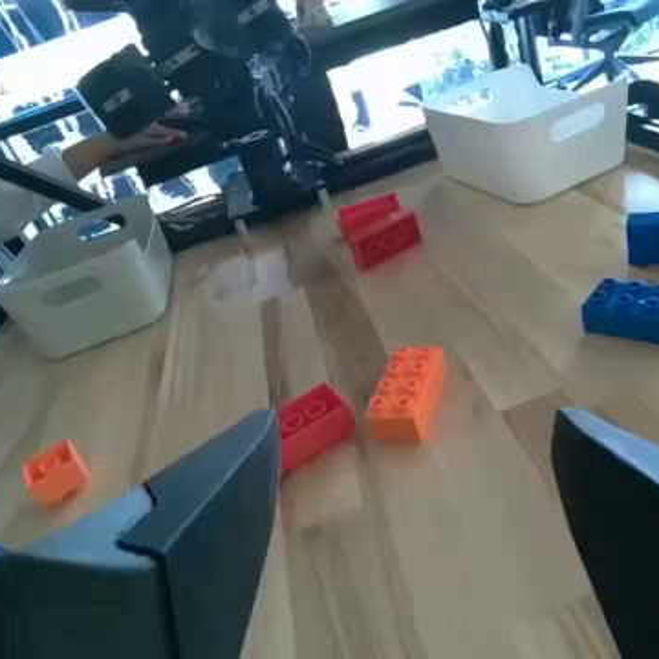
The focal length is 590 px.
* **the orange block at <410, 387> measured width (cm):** 3.7
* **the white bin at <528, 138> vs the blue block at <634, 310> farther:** white bin
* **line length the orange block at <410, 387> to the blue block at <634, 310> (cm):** 13.8
